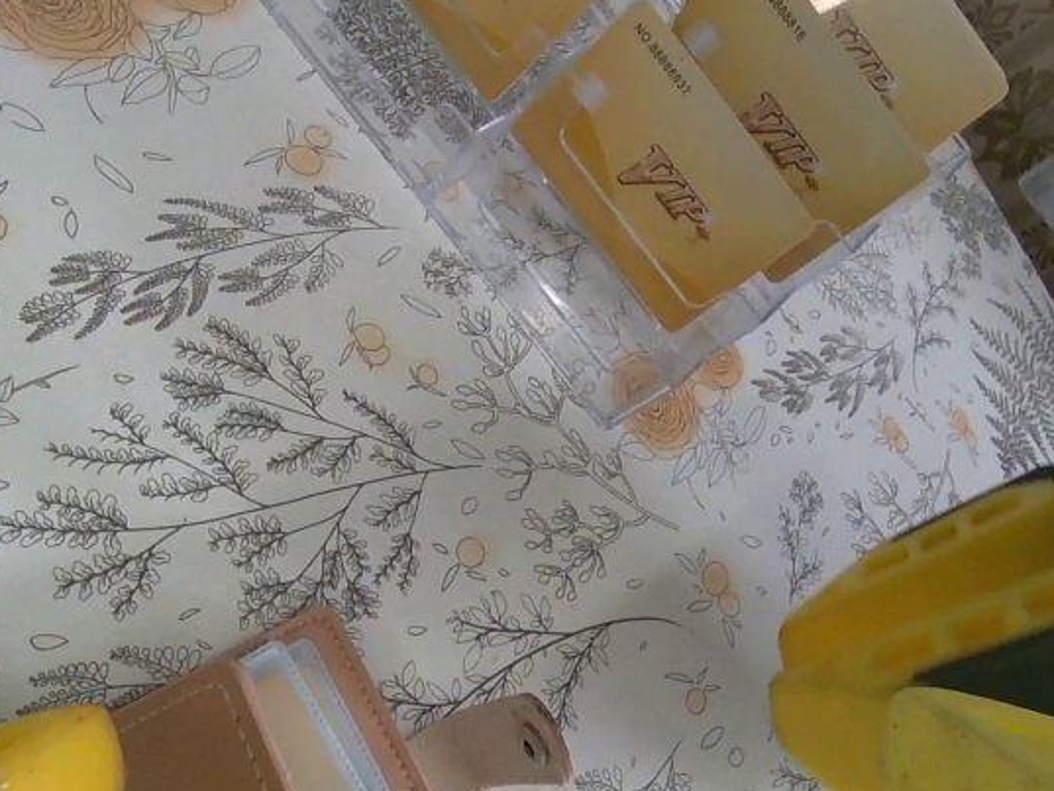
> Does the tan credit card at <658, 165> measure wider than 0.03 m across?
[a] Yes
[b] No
a
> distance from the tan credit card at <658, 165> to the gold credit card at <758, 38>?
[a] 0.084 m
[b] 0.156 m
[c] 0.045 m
c
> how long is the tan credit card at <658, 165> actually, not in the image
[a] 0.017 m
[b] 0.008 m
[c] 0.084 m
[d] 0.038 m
c
